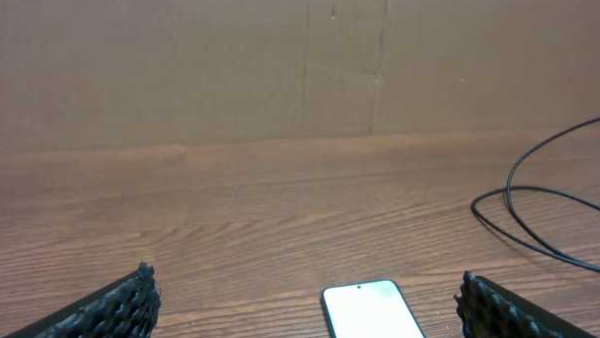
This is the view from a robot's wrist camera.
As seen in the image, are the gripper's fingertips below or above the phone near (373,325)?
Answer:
Above
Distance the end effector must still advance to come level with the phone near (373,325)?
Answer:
Roughly 116 mm
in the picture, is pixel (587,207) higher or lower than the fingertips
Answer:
Higher
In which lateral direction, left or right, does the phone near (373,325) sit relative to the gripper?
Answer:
Right
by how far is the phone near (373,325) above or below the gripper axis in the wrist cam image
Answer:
Down by 162 mm
